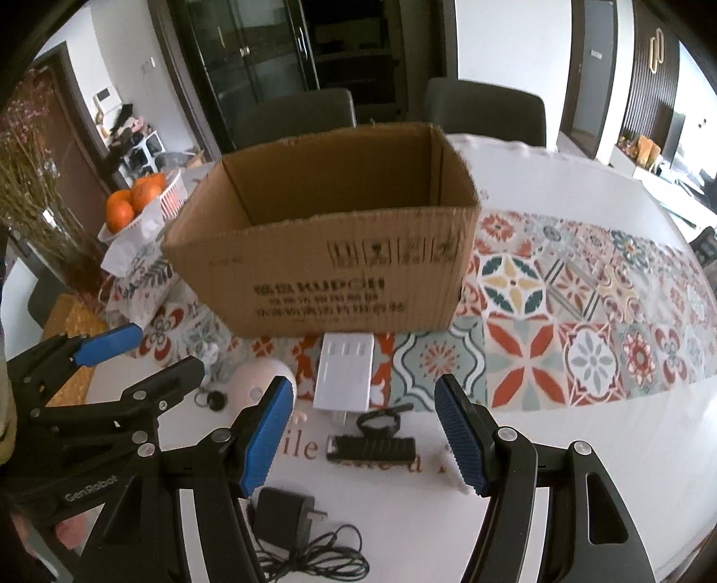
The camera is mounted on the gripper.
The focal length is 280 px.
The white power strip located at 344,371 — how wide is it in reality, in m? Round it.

0.05 meters.

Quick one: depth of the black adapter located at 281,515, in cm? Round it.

17 centimeters.

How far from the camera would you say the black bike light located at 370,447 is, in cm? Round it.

19 centimeters.

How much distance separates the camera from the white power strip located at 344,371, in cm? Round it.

24 centimeters.

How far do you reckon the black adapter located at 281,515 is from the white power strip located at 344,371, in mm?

140 millimeters.

